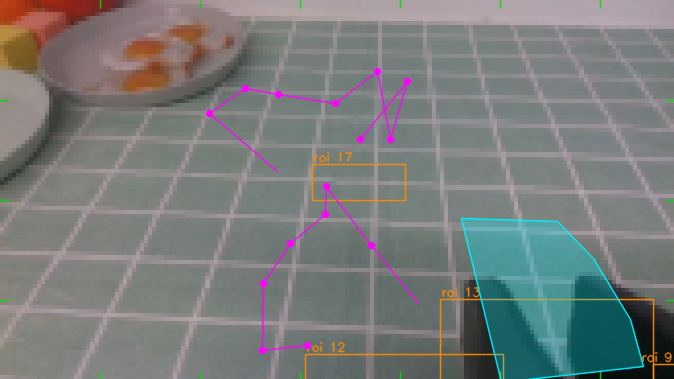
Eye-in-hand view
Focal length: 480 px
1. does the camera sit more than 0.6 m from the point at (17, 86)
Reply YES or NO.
NO.
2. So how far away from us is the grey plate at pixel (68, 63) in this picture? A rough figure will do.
It's about 0.45 m away.
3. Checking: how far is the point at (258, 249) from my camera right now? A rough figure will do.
0.30 m, roughly.
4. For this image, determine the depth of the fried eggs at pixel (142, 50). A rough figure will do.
Roughly 0.45 m.
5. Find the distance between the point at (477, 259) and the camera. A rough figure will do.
It's 0.29 m away.
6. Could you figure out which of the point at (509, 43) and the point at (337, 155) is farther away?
The point at (509, 43) is further.
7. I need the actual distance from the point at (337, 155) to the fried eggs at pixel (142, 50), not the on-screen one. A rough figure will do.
0.23 m or so.
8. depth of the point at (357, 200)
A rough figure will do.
Depth: 0.33 m.
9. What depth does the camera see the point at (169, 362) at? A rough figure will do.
That's 0.25 m.
